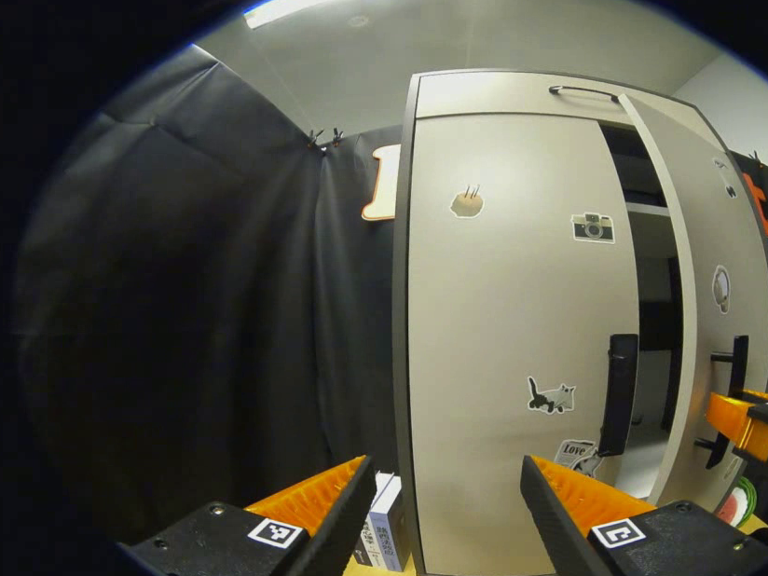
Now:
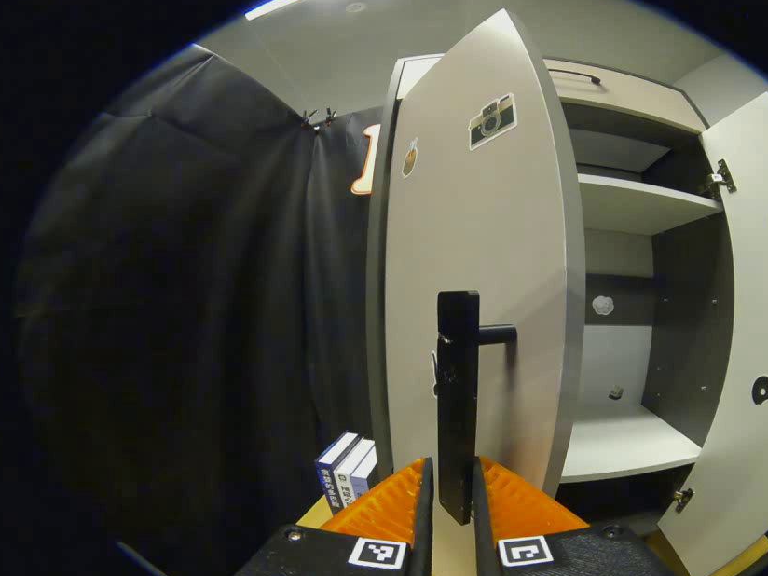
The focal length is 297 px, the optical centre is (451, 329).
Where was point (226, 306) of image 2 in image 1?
[234, 333]
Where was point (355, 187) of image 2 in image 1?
[366, 213]
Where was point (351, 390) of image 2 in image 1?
[364, 421]
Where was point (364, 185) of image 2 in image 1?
[376, 211]
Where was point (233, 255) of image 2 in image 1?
[241, 280]
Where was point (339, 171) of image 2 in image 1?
[348, 194]
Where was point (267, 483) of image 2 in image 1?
hidden
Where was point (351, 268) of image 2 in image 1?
[363, 295]
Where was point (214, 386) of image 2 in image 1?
[222, 416]
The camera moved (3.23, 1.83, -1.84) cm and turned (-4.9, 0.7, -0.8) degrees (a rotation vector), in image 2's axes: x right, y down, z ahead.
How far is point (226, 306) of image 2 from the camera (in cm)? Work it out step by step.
In image 1: (234, 333)
Lens distortion: too large to triangulate
Depth: about 51.1 cm
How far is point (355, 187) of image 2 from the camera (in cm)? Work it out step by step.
In image 1: (366, 213)
Lens distortion: too large to triangulate
Depth: about 71.2 cm
